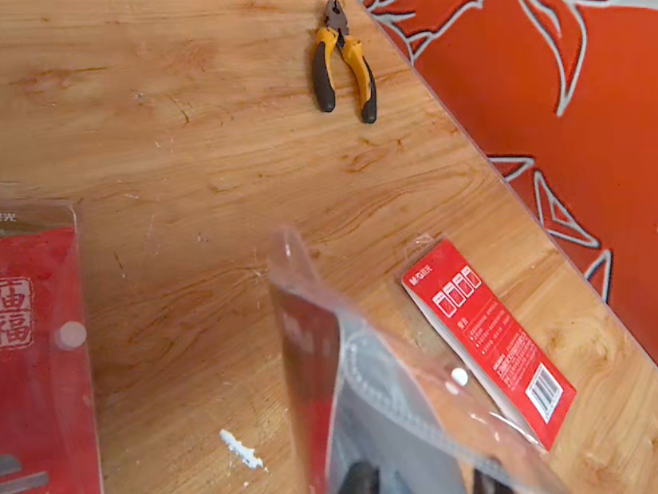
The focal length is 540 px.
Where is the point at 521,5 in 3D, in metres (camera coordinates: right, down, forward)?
(0.219, -0.257, 0.559)

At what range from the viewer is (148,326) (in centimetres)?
33.1

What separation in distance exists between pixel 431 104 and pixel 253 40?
0.665 feet

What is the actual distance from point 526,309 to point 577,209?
0.613 feet

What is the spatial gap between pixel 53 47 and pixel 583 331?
1.600 ft

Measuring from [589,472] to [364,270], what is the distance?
0.225m

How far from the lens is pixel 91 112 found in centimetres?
38.8

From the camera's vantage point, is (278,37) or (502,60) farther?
(502,60)

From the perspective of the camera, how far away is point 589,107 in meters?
0.540

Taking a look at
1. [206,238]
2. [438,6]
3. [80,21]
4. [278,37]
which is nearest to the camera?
[206,238]

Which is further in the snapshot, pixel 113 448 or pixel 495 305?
pixel 495 305

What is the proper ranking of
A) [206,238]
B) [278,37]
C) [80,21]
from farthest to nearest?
[278,37], [80,21], [206,238]

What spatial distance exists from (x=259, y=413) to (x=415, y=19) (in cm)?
51.8

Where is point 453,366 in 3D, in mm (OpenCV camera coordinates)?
(96, 83, 405)

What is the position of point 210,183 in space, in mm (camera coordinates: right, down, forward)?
(-80, -44, 399)

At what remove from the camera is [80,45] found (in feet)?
1.359

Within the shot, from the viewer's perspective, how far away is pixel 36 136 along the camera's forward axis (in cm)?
36.3

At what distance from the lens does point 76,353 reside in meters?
0.298

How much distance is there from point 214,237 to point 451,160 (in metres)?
0.271

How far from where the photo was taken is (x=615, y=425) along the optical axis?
0.441m

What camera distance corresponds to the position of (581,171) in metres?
0.571

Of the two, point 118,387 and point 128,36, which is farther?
point 128,36

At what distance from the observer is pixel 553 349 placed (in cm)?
45.8
